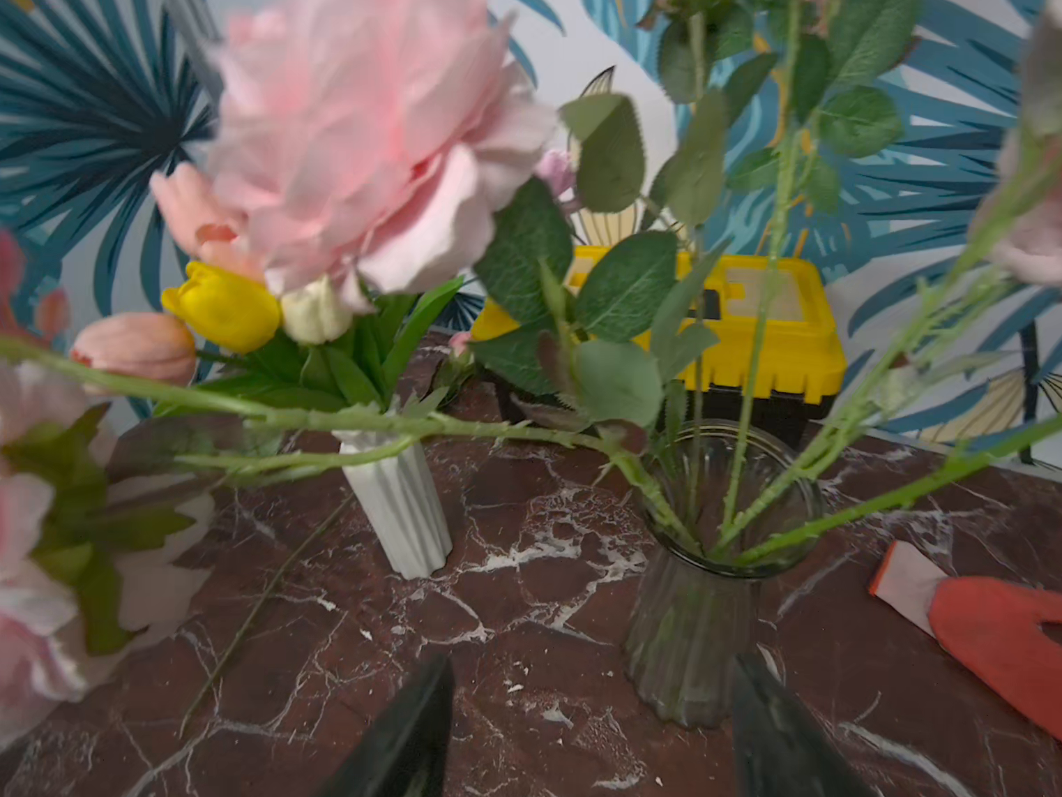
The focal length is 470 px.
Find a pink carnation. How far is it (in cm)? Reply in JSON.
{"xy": [382, 135], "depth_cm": 8.4}
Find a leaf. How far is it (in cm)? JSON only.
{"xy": [632, 277], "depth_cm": 15.4}
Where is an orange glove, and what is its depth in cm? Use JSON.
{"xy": [986, 614], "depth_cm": 40.8}
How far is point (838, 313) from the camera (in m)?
0.55
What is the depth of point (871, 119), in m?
0.24
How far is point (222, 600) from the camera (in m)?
0.44
